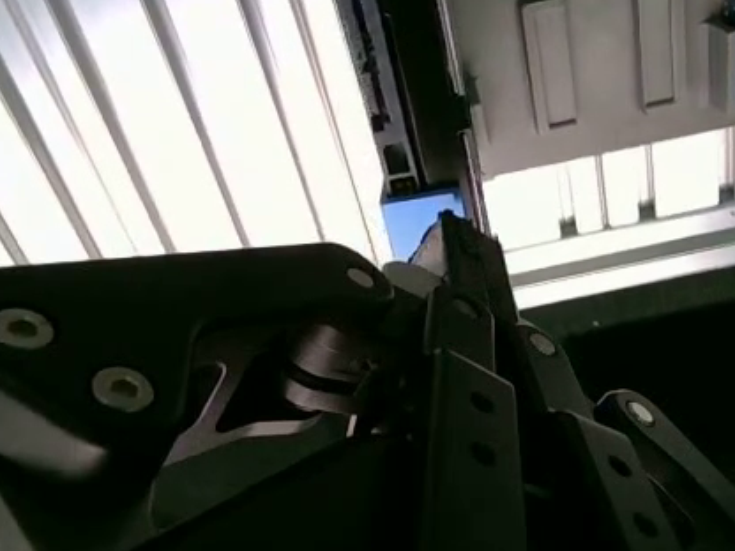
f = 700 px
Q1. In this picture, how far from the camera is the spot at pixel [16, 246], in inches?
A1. 14.6

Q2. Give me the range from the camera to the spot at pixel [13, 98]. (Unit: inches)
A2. 13.0

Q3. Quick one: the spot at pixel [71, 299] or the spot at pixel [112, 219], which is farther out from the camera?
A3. spot at pixel [112, 219]

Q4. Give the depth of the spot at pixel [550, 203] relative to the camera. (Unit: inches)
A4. 13.5

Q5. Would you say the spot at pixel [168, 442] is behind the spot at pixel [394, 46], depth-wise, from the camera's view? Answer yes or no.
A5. no

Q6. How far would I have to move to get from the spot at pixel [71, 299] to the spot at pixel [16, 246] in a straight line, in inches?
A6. 12.4

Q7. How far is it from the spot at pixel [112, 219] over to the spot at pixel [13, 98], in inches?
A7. 2.7

